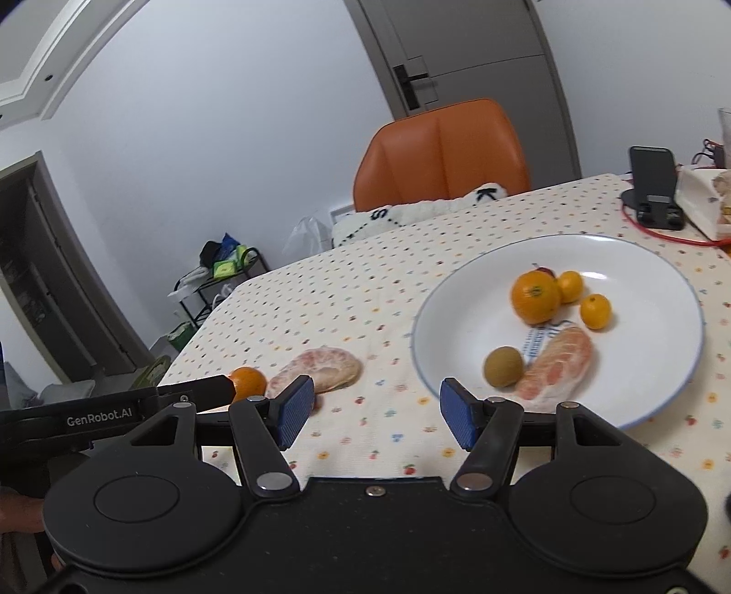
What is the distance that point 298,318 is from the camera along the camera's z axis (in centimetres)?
41.8

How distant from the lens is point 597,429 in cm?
7.0

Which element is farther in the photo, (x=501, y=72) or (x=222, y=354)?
(x=501, y=72)

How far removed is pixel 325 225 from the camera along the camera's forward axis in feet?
5.928

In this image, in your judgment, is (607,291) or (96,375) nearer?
(607,291)

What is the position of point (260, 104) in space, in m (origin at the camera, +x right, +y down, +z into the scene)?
(-0.609, -1.049, 1.519)

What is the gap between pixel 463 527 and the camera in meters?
0.045

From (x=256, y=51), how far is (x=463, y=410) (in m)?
1.952

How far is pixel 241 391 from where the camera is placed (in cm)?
27.8

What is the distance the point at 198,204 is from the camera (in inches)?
73.11

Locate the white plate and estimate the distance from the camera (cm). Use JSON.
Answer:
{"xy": [462, 315], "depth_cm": 27.0}

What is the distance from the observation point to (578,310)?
0.773 feet

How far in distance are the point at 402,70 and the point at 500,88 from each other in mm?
492

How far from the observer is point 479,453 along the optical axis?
0.068 m

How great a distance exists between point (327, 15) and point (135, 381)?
2.868 metres

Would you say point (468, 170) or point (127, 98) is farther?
point (127, 98)

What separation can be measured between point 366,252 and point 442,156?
1.467 feet

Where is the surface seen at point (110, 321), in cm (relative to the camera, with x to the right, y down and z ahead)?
(-219.3, 16.4, 219.9)
